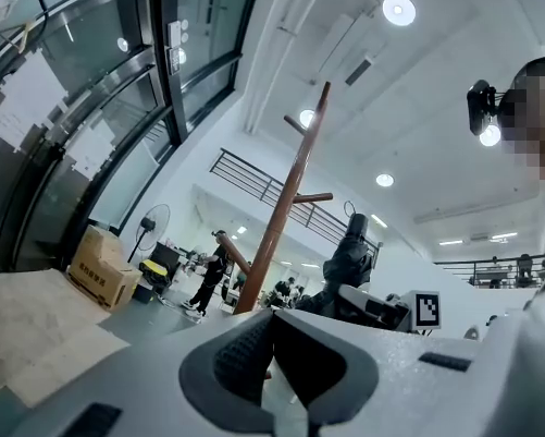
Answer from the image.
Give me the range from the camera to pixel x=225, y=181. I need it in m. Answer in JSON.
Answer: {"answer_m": 3.92}
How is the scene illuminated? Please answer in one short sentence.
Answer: The scene is brightly lit by ceiling lights.
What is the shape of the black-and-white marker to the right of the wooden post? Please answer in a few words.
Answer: Roughly square
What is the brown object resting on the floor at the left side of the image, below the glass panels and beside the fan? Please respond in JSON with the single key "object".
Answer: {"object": "cardboard box"}
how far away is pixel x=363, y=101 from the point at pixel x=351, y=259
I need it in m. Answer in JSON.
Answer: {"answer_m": 4.69}
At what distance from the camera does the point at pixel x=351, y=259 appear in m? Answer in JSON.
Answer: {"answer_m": 0.26}
